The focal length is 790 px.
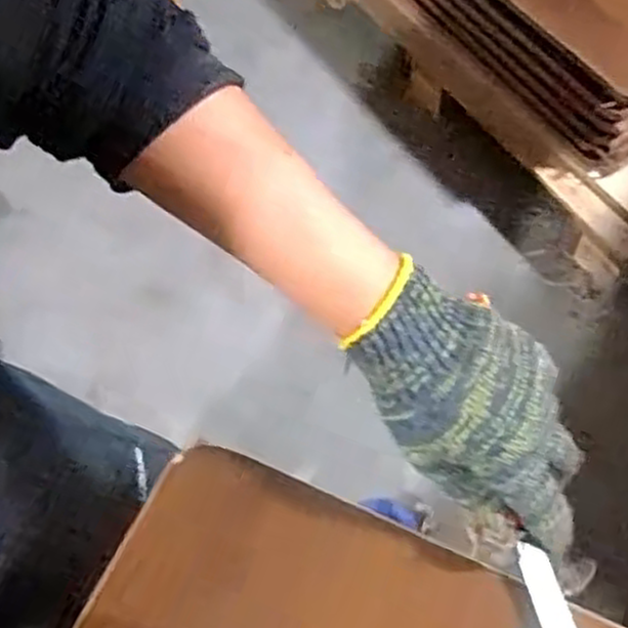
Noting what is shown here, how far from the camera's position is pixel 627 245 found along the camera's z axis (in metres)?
1.279

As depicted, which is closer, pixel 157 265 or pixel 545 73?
pixel 545 73

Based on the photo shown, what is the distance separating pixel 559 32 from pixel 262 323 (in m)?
0.695

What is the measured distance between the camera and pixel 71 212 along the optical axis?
1.478 metres

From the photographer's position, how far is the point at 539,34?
122.5cm

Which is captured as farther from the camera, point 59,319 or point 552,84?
point 59,319

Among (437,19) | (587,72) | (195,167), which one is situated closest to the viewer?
(195,167)

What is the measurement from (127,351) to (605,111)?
0.907m

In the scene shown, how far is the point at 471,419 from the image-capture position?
370mm

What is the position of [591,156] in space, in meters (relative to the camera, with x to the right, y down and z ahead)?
(0.461, -0.261, 1.262)

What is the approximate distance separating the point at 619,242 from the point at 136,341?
855mm

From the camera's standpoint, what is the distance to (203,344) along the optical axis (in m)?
1.414

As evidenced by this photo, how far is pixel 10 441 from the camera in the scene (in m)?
0.526

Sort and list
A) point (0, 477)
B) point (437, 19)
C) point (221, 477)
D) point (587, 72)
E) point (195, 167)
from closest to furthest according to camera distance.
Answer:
point (195, 167)
point (221, 477)
point (0, 477)
point (587, 72)
point (437, 19)

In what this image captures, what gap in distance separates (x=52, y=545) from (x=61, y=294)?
99.2cm

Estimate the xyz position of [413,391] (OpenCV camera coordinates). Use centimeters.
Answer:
(4.8, 3.7, 37.9)

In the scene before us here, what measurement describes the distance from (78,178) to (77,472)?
1006 mm

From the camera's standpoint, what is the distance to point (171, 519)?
43.3cm

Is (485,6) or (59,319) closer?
(485,6)

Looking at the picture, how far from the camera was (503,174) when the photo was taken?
139.3 centimetres

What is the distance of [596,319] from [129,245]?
0.842 metres

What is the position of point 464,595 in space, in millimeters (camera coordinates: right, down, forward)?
(77, 142, 406)

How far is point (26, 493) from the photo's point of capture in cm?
52.2
